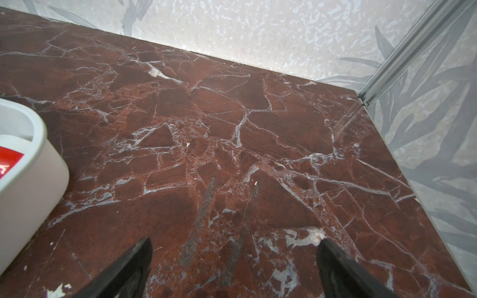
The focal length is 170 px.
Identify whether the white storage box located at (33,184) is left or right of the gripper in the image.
Left
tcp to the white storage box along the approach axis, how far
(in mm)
39 mm
